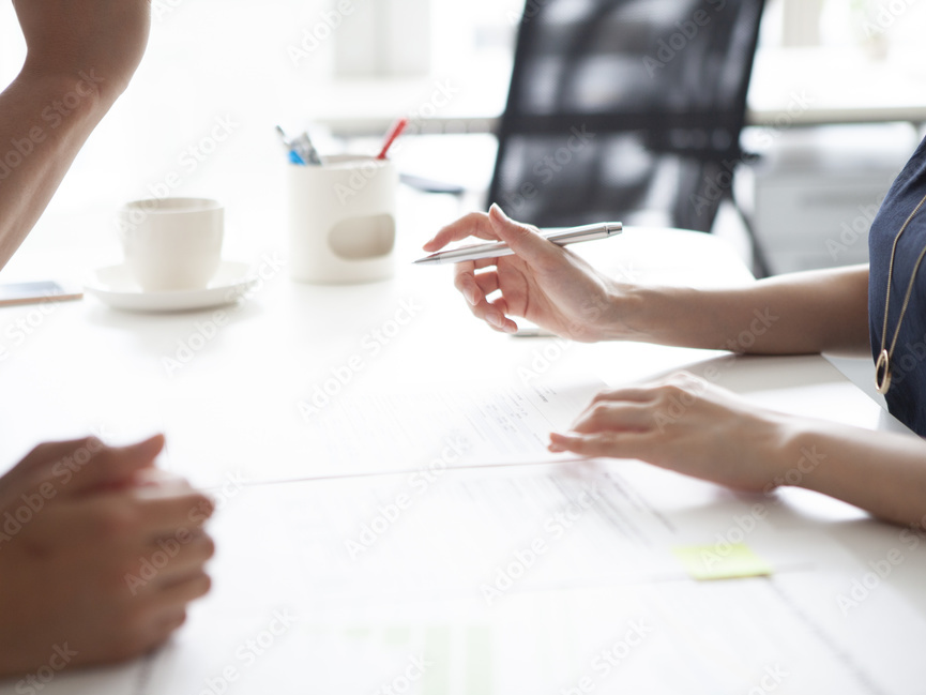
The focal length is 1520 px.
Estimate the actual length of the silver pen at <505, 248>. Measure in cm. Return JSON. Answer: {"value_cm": 16}
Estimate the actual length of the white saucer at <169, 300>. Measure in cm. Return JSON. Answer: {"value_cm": 13}
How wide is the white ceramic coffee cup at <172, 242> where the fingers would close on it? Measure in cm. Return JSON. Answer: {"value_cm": 8}
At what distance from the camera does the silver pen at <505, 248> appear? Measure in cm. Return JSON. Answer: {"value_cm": 112}
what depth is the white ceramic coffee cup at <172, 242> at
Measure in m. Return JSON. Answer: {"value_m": 1.20}
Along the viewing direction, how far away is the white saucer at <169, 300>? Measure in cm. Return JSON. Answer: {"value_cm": 121}
